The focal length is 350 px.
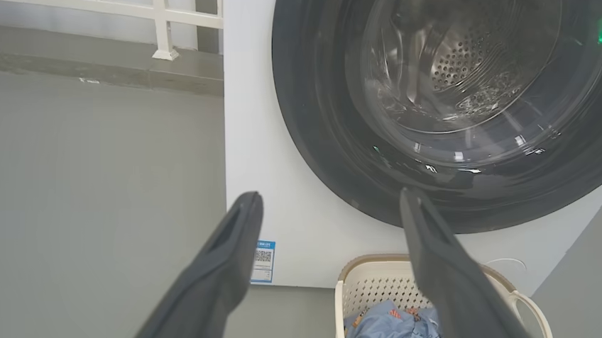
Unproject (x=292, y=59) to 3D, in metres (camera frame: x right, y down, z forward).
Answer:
(-0.009, -0.113, 0.358)

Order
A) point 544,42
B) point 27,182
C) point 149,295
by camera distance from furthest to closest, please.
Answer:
point 27,182, point 149,295, point 544,42

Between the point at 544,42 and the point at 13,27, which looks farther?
the point at 13,27

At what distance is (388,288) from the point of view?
0.568m

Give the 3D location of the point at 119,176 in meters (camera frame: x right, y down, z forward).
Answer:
(-0.393, 0.015, 0.819)

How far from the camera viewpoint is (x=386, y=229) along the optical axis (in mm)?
527

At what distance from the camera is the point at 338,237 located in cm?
53.9

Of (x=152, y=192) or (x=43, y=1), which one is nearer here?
(x=152, y=192)

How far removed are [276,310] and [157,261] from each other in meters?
0.225

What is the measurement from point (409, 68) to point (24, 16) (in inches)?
48.44

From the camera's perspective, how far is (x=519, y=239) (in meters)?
0.545

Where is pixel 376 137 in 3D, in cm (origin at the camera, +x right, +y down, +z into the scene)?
(9.6, -4.0, 43.7)

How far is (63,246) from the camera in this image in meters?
0.659

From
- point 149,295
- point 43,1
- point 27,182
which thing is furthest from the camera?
point 43,1

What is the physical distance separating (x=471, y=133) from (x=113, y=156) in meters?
0.783

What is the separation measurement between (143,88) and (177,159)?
0.373 meters

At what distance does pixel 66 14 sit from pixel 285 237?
3.422 feet

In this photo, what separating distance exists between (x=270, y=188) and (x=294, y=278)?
19.4 cm

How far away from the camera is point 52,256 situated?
644mm

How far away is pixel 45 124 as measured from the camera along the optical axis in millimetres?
944

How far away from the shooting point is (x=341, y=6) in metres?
0.336

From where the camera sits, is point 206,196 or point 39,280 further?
point 206,196

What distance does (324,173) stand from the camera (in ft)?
1.438
